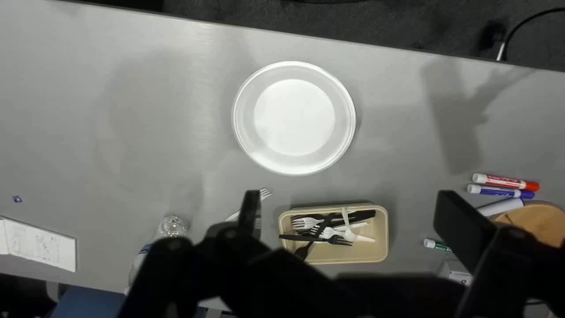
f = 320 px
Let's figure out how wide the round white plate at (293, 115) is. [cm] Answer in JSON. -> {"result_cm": 22.7}
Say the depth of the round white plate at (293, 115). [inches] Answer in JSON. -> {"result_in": 23.9}
